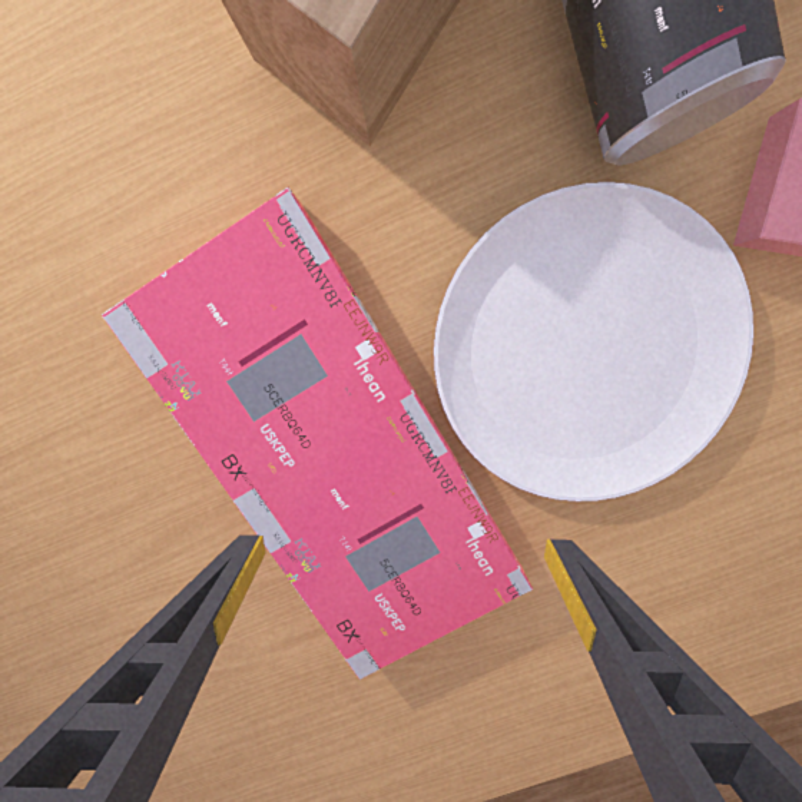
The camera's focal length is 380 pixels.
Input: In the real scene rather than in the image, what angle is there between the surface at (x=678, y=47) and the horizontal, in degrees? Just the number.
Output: 33
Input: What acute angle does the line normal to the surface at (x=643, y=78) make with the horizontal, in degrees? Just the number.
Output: 36
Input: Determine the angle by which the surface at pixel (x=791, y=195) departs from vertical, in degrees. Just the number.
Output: 90
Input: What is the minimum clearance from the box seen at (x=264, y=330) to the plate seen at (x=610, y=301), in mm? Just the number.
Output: 8
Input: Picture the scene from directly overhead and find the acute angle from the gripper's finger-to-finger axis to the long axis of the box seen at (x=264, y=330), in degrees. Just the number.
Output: 58
